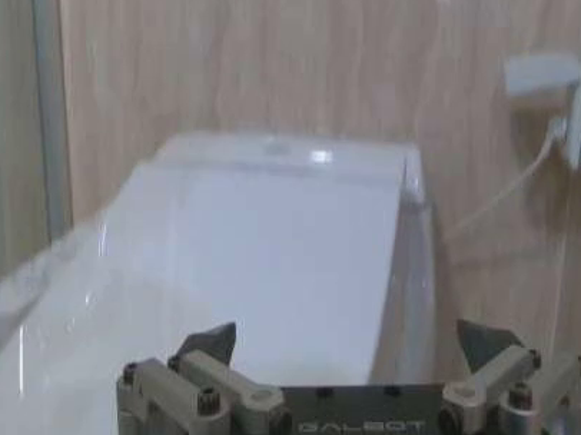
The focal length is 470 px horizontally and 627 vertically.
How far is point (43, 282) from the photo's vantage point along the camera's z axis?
0.589 metres

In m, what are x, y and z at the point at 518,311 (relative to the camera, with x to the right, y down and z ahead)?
(0.374, 0.114, 0.728)

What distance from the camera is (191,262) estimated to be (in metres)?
0.524

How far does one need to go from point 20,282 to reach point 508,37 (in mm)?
744

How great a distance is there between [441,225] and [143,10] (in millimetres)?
639

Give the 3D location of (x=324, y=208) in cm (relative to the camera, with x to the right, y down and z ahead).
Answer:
(3.9, -0.9, 51.6)

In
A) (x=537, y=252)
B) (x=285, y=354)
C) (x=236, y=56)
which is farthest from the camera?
(x=236, y=56)

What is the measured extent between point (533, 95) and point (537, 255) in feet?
0.627

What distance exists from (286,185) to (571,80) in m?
0.431

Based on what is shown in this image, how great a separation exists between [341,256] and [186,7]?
0.581 meters

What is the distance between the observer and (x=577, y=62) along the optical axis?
0.632 meters

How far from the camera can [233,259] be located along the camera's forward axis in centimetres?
51.3

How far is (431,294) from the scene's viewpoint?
2.237 ft

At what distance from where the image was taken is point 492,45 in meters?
0.720

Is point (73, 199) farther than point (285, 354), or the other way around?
point (73, 199)

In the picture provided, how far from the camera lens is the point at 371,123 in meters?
0.810

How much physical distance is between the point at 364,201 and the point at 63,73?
741 mm

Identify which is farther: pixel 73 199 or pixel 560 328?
pixel 73 199

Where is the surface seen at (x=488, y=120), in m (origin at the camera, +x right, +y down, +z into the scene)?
(0.329, -0.120, 0.734)

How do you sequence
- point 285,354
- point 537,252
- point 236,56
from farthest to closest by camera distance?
point 236,56, point 537,252, point 285,354

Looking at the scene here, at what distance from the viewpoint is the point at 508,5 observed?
27.78 inches

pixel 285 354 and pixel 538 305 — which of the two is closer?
pixel 285 354

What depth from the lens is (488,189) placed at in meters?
0.742
